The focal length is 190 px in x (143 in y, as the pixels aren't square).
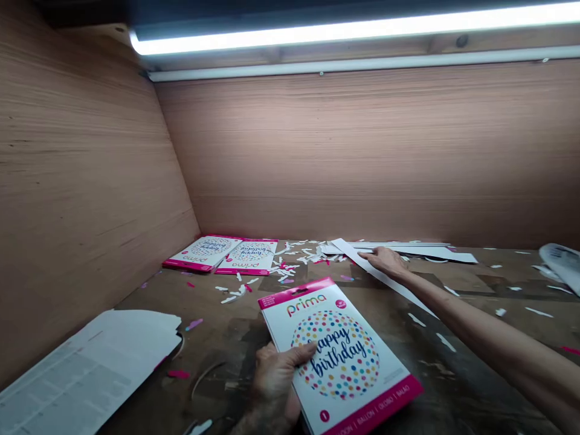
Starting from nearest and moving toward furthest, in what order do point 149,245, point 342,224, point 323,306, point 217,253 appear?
point 323,306, point 149,245, point 217,253, point 342,224

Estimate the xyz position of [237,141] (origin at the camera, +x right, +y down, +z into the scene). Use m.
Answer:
(-0.132, -0.255, 0.475)

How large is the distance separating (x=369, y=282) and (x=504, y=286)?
1.004ft

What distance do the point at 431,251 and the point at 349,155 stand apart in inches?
17.49

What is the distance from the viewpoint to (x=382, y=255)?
1.334ft

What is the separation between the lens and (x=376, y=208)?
56.5 centimetres

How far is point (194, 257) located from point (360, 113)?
0.63 meters

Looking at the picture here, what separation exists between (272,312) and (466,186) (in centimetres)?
62.2

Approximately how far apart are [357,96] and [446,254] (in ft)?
1.96

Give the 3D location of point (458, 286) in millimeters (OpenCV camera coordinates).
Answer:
(388, 211, 444)

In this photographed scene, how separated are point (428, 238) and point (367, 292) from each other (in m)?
0.36

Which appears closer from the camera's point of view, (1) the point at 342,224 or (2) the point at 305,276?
(2) the point at 305,276

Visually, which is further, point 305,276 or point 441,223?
point 441,223

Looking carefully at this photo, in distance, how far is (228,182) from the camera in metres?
0.54

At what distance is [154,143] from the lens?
44.3 centimetres

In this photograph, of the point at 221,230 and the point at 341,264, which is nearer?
the point at 341,264

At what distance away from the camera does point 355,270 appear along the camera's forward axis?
1.617ft

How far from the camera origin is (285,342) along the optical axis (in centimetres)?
26.2

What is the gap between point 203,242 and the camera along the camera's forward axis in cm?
60.9

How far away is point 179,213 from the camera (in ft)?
1.80

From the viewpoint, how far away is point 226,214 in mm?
618

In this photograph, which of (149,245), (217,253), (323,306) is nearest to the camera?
(323,306)

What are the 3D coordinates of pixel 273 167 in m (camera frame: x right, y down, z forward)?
(-0.045, -0.177, 0.511)
